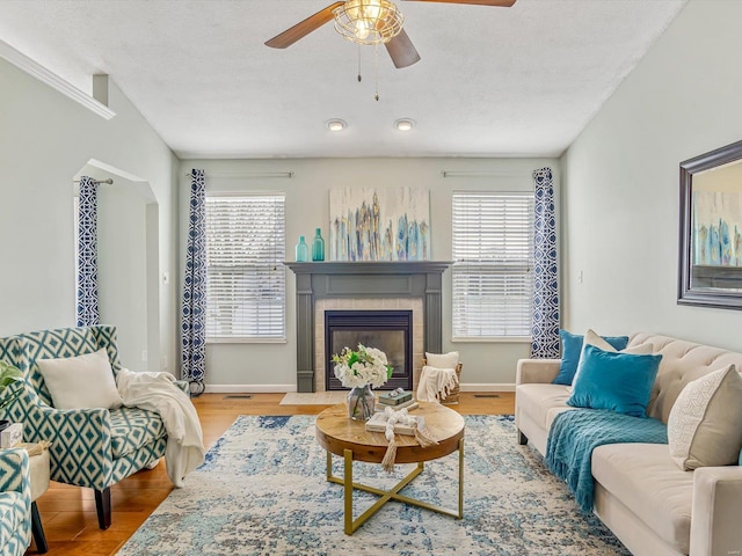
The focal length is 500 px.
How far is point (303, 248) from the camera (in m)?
5.28
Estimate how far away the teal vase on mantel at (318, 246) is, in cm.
525.4
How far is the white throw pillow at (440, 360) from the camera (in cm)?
512.5
